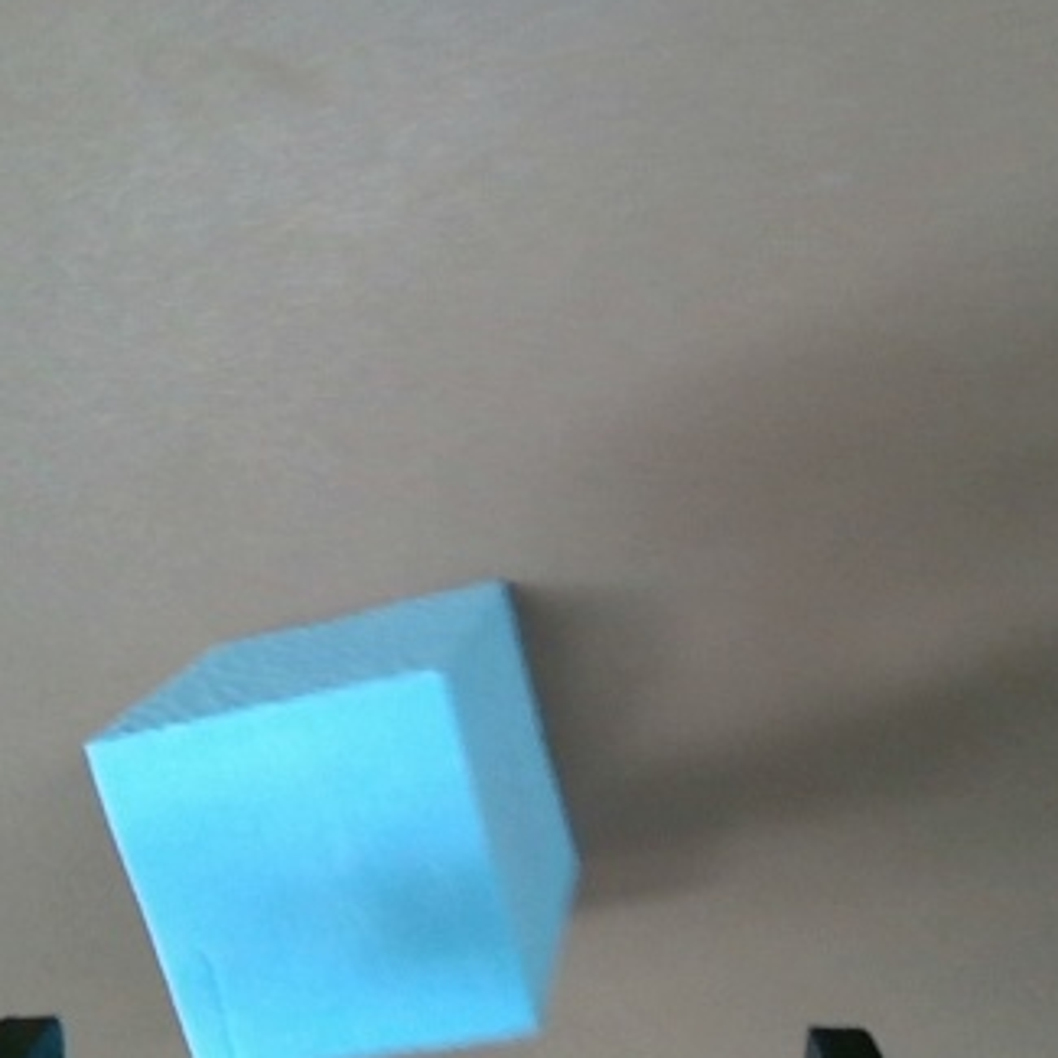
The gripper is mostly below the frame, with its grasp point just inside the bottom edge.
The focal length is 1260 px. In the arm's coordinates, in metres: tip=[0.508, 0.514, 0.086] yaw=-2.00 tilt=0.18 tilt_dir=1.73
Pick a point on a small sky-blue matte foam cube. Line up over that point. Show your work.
Small sky-blue matte foam cube: pixel (336, 815)
Going straight down, the gripper lands at: (473, 977)
Offset right in the image ≈ -0.018 m
Offset up in the image ≈ 0.023 m
Image right, in the arm's axes = (cos(yaw), sin(yaw)) = (cos(-2.00), sin(-2.00)) = (-0.416, -0.909)
Image up, in the arm's axes = (-sin(yaw), cos(yaw)) = (0.909, -0.416)
Move = offset right × image right + offset up × image up = -0.018 × (-0.416, -0.909) + 0.023 × (0.909, -0.416) = (0.028, 0.007) m
Target = tip + move = (0.508, 0.514) + (0.028, 0.007) = (0.536, 0.521) m
Length of the move = √(0.028² + 0.007²) = 0.029 m
Lined up before moving (within 0.02 m)? 0.029 ≥ 0.02, so no
